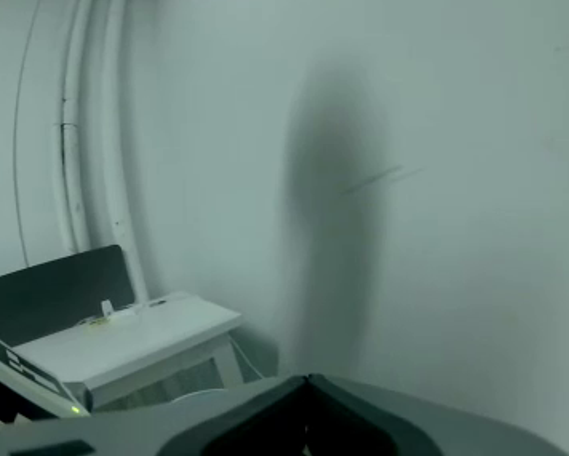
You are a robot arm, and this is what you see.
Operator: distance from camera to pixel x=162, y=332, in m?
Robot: The depth is 0.509 m.
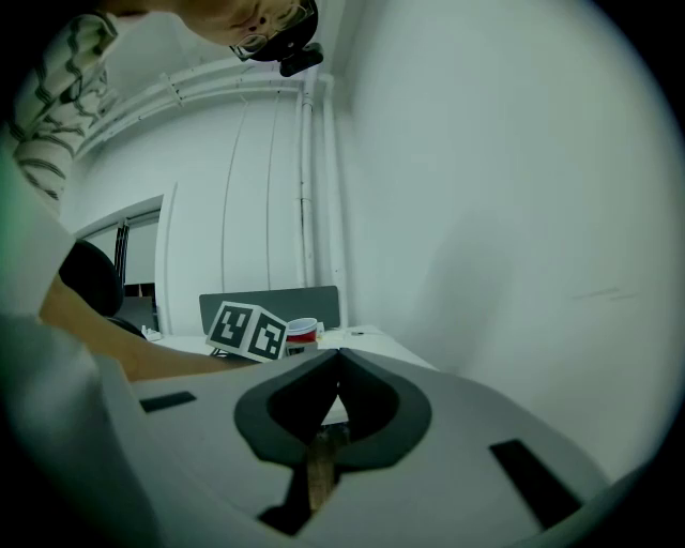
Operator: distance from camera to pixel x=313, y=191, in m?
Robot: The depth is 1.031 m.
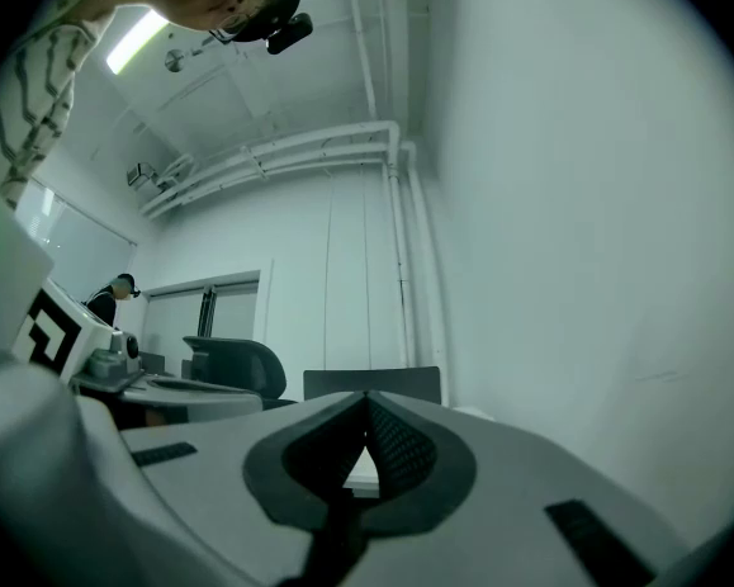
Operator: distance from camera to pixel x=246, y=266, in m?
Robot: The depth is 1.508 m.
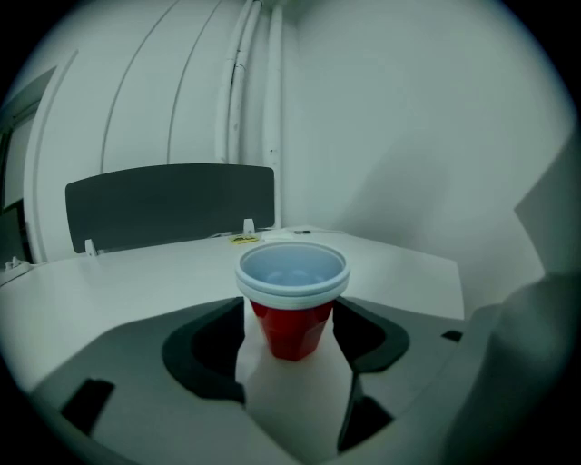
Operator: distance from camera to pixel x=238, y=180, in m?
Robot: The depth is 0.445 m.
